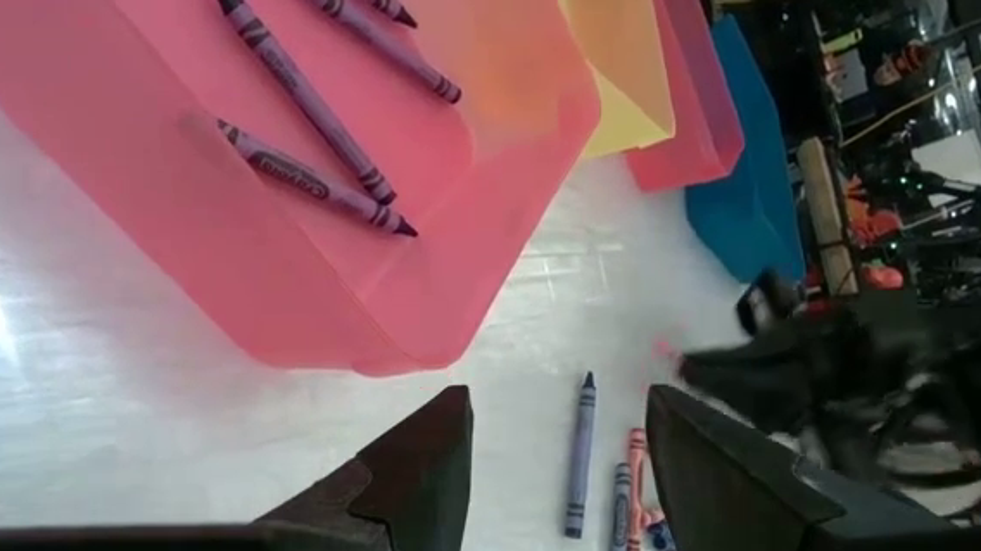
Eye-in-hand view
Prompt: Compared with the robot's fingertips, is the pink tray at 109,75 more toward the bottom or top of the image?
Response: Top

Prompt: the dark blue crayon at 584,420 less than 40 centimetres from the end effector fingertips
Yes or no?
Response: Yes

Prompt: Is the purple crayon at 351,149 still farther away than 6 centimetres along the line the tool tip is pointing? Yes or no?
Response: Yes

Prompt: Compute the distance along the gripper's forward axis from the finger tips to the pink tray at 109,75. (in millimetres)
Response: 19 millimetres

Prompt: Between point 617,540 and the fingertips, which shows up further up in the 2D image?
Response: The fingertips

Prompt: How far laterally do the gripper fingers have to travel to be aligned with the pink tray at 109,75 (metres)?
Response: 0.087 metres left

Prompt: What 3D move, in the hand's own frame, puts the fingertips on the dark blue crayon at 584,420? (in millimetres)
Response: 32 millimetres right, then 107 millimetres down, then 179 millimetres forward

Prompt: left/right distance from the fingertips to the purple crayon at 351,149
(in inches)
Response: 2.7 inches left

